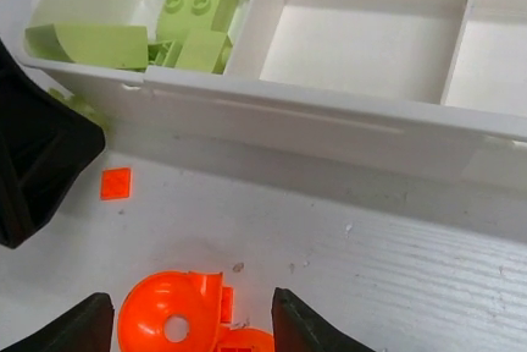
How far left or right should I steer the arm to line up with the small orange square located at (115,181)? Left: 4.4 cm
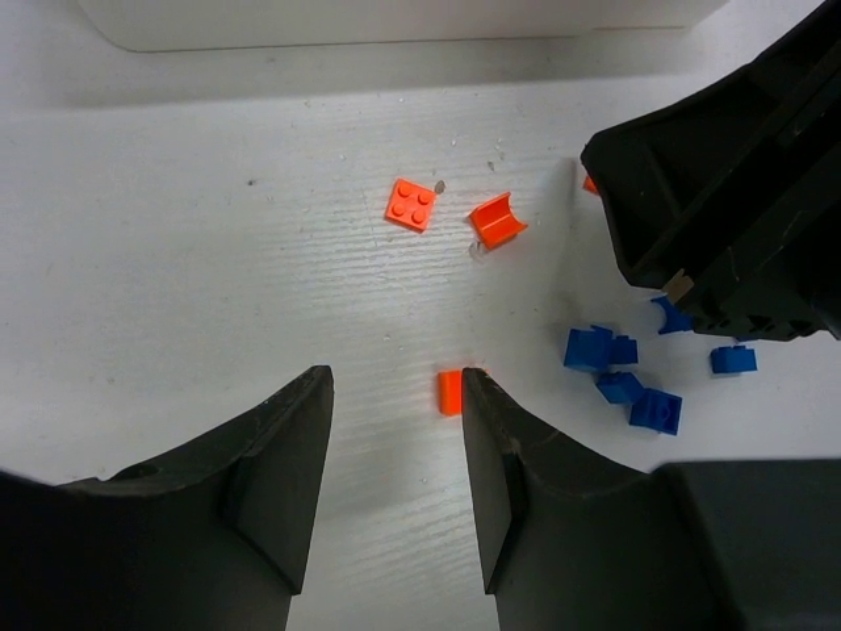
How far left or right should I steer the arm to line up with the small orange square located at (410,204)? Right: 0.1 cm
